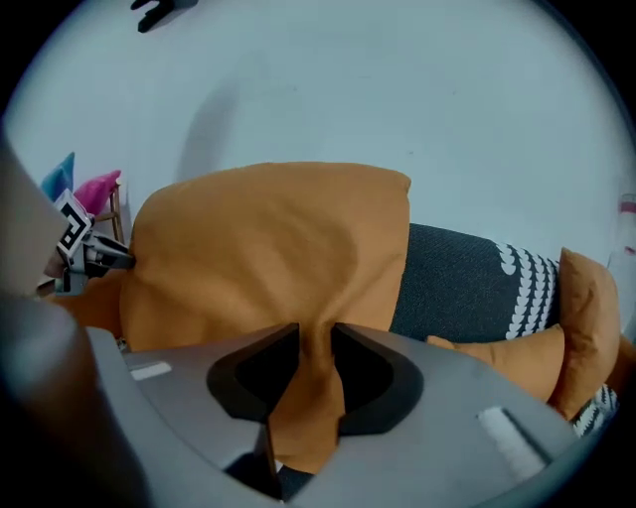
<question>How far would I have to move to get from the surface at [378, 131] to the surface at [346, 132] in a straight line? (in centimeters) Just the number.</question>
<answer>5.7</answer>
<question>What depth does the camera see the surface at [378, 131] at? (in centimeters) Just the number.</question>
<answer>21.1</answer>
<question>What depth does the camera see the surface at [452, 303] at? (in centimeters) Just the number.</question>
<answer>18.0</answer>
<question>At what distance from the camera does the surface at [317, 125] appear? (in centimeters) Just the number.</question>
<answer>23.5</answer>
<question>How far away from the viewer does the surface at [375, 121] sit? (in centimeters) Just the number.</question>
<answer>20.7</answer>
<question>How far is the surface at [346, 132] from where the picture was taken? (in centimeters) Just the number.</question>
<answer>22.7</answer>
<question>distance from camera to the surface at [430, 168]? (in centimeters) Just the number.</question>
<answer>20.5</answer>
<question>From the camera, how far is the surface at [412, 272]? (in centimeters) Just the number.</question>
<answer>20.1</answer>
